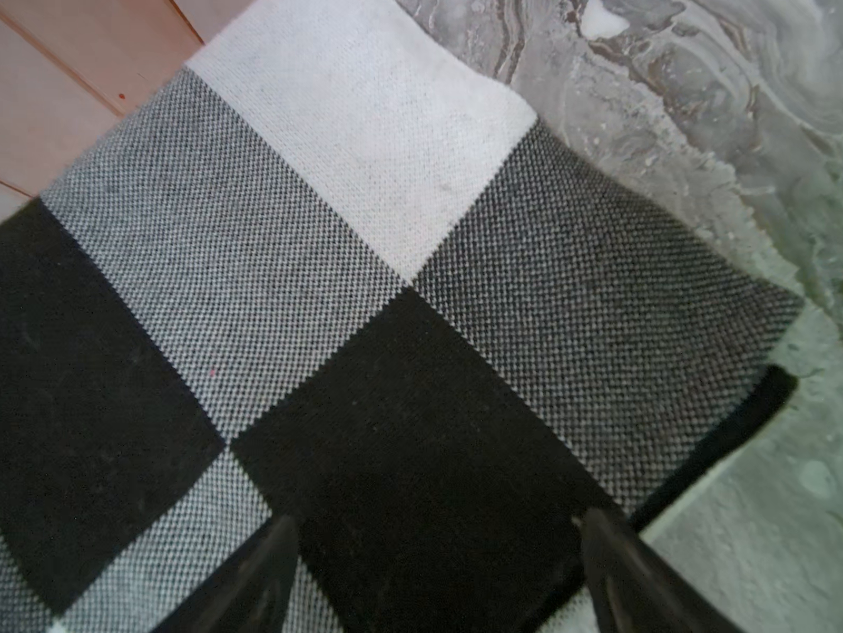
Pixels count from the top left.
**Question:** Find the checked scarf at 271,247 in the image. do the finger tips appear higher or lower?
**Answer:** lower

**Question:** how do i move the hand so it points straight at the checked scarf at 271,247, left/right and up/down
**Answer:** left 6.0 cm, up 5.3 cm

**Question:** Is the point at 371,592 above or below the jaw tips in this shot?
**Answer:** below

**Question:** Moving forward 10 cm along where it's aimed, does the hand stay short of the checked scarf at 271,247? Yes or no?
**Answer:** no

